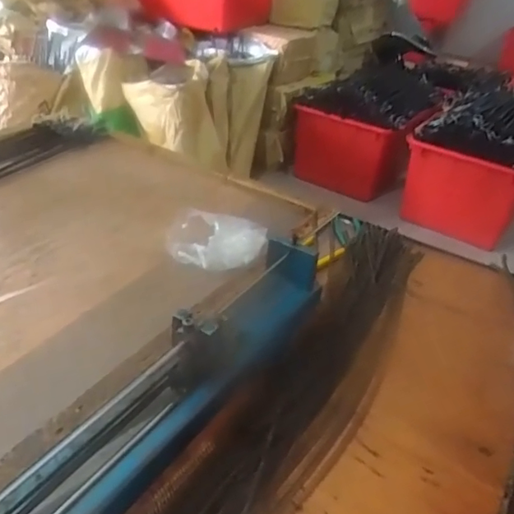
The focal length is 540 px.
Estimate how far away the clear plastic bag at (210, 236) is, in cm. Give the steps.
Edges: (167, 233), (262, 250)
Real size ~ 17.1 cm
Size in the image = sqrt((262 - 167)**2 + (250 - 233)**2) = 97 px
Depth = focal length * real size / size in the image = 540 * 17.1 / 97 = 95.2 cm
